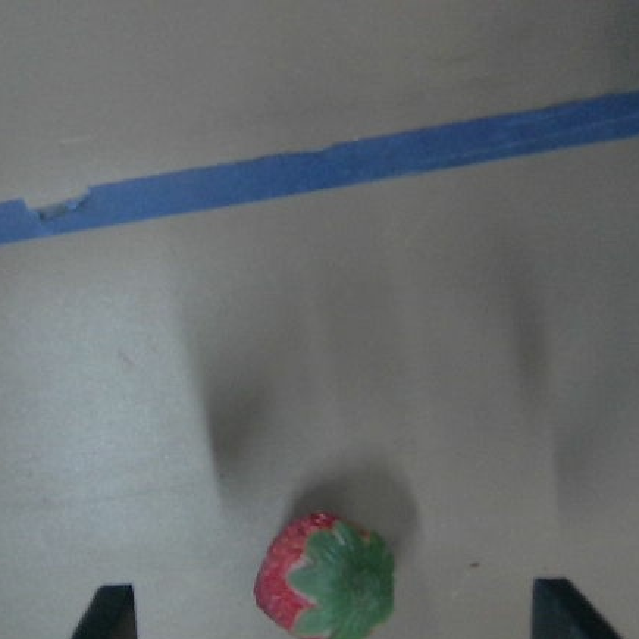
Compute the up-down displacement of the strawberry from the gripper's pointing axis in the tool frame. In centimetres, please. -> 0.5 cm up
